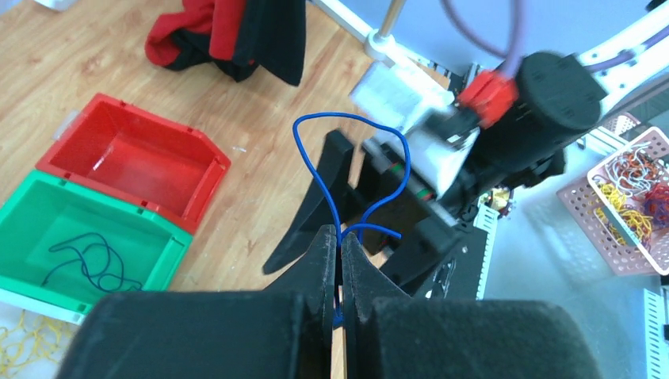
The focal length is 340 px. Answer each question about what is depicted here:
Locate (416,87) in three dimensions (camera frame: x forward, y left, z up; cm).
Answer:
(15.9, -3.8, 4.7)

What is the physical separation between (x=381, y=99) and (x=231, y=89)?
1.564ft

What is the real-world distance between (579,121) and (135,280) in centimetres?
48.6

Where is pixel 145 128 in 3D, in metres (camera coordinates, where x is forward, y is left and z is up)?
(0.467, 0.257, 0.082)

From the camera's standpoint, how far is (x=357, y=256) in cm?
10.7

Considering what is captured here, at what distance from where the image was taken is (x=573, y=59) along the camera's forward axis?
21.1 centimetres

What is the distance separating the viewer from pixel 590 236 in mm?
653

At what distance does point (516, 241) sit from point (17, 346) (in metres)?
0.727

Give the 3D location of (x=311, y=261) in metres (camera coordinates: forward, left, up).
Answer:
(0.102, 0.007, -0.021)

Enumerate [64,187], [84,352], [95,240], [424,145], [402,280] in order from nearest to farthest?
[84,352] → [424,145] → [402,280] → [64,187] → [95,240]

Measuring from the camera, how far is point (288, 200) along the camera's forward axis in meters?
0.533

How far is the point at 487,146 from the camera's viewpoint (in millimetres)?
224

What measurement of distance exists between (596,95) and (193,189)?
1.551ft

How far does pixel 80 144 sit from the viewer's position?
43.0 centimetres

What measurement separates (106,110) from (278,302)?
52.3 centimetres

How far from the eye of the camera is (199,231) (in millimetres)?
481

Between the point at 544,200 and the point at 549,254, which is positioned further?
the point at 544,200

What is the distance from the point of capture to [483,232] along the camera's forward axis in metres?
0.601

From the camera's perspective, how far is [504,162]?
0.223 m

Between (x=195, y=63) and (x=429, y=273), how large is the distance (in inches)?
20.83

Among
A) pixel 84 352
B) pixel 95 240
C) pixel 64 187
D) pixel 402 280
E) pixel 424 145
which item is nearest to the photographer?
pixel 84 352

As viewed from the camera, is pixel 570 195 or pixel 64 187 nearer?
pixel 64 187

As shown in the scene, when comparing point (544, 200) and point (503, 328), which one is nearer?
point (503, 328)
